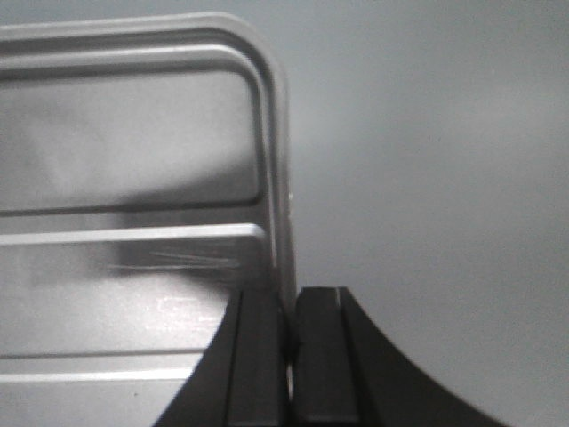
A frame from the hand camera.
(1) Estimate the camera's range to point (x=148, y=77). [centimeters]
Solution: 12.9 cm
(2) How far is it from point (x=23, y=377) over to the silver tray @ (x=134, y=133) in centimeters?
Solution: 8.7 cm
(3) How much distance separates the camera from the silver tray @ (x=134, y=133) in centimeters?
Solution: 12.8 cm
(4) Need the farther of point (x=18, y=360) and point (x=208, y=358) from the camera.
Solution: point (x=18, y=360)
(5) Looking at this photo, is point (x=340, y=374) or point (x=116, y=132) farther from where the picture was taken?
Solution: point (x=116, y=132)
